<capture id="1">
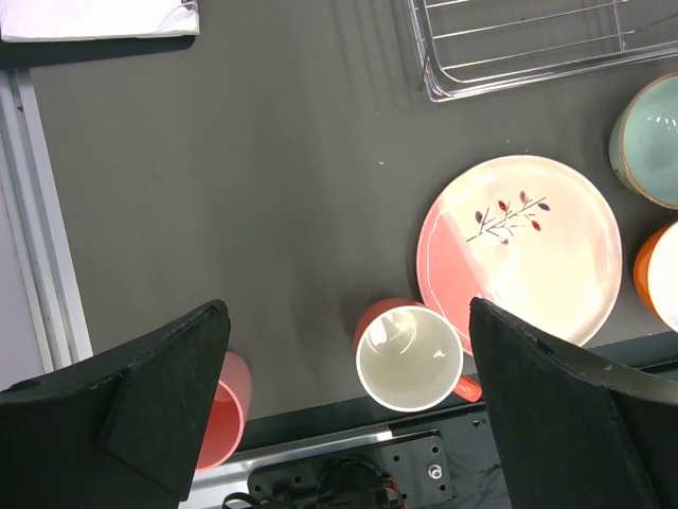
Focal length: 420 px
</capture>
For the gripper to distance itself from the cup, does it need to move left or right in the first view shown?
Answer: Right
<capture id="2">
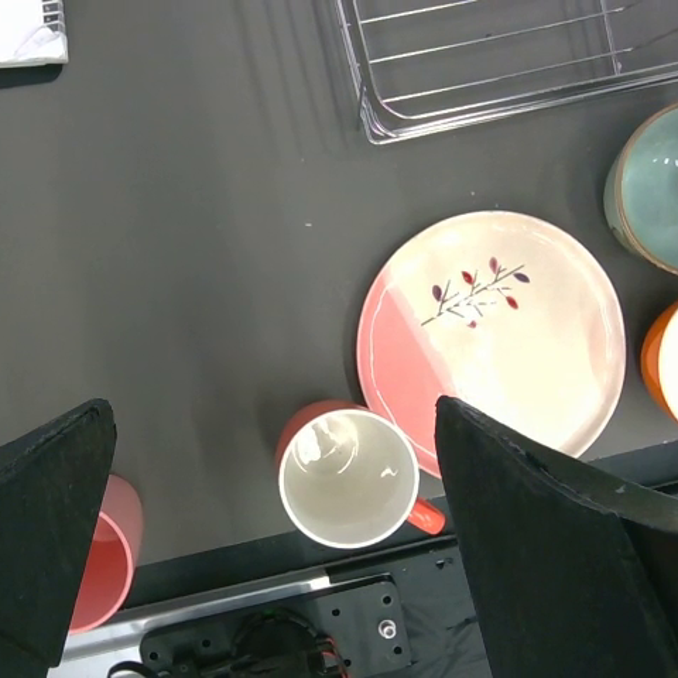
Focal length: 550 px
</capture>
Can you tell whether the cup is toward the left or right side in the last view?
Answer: Left
